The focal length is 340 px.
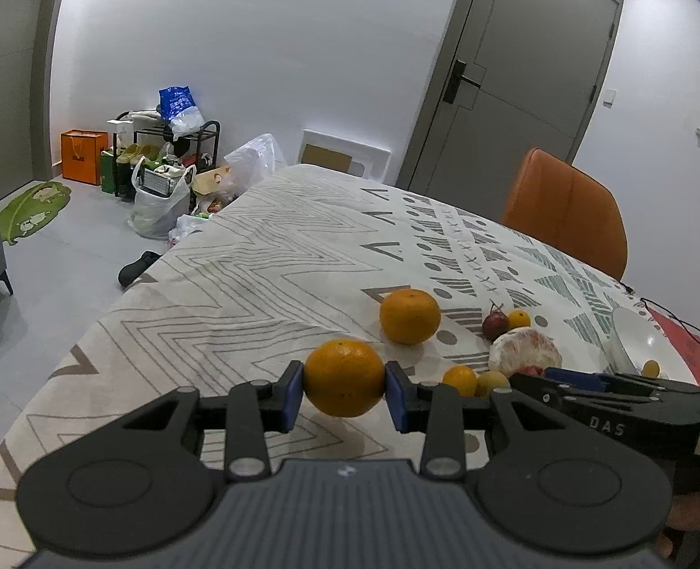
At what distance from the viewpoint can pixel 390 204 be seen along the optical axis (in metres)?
0.460

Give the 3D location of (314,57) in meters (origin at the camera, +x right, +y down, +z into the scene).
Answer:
(-0.173, -1.140, 1.400)

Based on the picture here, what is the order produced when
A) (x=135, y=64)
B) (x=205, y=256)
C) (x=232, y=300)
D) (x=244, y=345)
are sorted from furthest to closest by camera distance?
(x=135, y=64), (x=205, y=256), (x=232, y=300), (x=244, y=345)

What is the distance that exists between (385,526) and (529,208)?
81.0 cm

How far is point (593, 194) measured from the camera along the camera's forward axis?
0.752 m

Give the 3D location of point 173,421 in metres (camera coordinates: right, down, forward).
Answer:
(-0.044, 0.035, 0.071)

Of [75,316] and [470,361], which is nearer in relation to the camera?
[470,361]

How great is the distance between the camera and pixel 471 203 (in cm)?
173.2

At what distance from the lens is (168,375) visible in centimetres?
16.5

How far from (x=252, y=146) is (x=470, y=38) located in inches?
48.01

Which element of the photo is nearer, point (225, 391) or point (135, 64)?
point (225, 391)

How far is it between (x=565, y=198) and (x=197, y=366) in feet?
3.069

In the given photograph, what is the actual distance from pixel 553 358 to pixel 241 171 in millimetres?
1588

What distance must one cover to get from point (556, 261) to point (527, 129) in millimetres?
1386

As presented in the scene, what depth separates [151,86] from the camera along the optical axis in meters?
1.485

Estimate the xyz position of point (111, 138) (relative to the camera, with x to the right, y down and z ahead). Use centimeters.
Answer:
(-149.9, -93.0, 156.9)

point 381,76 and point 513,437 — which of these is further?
point 381,76

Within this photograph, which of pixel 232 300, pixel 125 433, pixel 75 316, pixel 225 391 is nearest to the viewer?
pixel 125 433

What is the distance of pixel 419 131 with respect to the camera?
5.129 ft

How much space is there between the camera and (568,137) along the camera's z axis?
1.430 m

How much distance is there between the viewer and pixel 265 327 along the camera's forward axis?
0.217 m

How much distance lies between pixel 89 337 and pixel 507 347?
0.304 m

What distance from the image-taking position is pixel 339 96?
1506 mm
